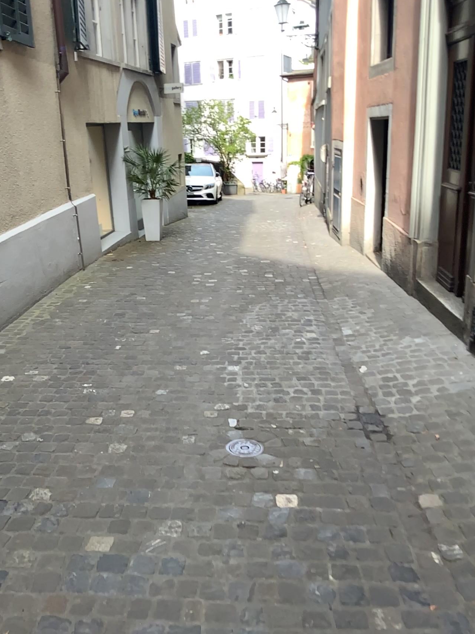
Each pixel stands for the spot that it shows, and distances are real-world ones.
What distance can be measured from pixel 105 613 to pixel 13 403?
1.86m

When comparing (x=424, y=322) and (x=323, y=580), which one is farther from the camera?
(x=424, y=322)

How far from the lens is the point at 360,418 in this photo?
10.8 feet

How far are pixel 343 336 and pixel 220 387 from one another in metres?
1.31

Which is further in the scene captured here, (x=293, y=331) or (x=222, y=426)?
(x=293, y=331)

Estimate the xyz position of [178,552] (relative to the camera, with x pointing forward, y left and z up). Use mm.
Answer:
(2231, 220, -873)

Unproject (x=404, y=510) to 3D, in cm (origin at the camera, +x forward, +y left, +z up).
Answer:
(249, -69, -79)

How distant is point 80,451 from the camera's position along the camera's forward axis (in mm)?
2945

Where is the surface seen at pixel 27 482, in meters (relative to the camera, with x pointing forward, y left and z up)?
(2.68, 0.95, -0.74)

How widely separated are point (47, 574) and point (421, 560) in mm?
1339

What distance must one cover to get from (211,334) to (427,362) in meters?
1.65

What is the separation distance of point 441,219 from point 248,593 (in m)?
3.79

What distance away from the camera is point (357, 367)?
13.1ft

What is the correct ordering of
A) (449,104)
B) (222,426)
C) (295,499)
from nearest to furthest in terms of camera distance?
(295,499)
(222,426)
(449,104)

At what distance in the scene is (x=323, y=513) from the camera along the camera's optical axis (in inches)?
97.3

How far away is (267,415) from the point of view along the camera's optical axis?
3.36m

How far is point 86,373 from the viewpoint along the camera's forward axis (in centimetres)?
396

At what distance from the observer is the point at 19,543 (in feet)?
7.42

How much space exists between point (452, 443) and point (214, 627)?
5.22 ft

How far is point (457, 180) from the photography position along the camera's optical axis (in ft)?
15.3

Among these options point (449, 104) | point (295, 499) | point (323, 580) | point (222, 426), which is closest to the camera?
point (323, 580)

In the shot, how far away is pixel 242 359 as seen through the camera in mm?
4208
